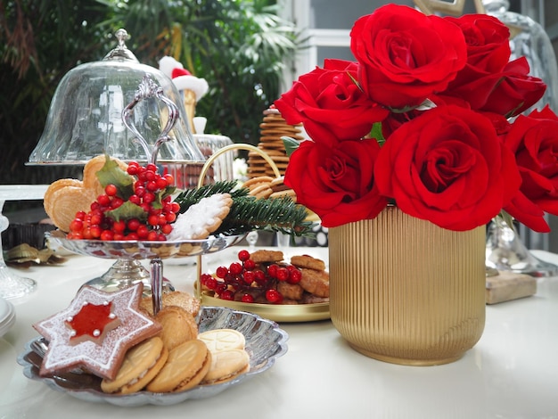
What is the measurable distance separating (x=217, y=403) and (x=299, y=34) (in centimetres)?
330

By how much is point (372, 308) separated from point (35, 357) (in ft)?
1.03

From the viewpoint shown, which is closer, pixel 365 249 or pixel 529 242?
pixel 365 249

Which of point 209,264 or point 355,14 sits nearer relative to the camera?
point 209,264

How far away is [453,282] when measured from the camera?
0.44 metres

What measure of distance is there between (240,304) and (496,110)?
373mm

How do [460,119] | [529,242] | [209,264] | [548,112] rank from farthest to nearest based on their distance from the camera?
[529,242], [209,264], [548,112], [460,119]

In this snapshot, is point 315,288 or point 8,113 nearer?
point 315,288

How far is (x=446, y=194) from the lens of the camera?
36 cm

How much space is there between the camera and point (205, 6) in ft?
11.7

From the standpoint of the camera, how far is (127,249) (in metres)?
0.41

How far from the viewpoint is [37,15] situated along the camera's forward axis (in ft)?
10.3

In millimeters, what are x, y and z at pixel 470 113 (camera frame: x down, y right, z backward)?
(-78, 155, -380)

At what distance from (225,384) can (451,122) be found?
0.28 metres

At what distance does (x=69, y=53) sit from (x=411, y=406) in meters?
3.56

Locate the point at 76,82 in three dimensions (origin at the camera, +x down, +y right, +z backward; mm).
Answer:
(-232, -370, -856)

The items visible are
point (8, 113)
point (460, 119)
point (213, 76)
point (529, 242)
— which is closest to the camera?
point (460, 119)

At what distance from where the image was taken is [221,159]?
1.27m

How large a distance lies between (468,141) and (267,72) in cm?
331

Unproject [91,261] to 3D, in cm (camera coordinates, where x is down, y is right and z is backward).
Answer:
(12, -44, -109)

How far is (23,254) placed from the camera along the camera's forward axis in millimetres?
1019

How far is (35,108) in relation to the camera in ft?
9.99

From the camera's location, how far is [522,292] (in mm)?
735
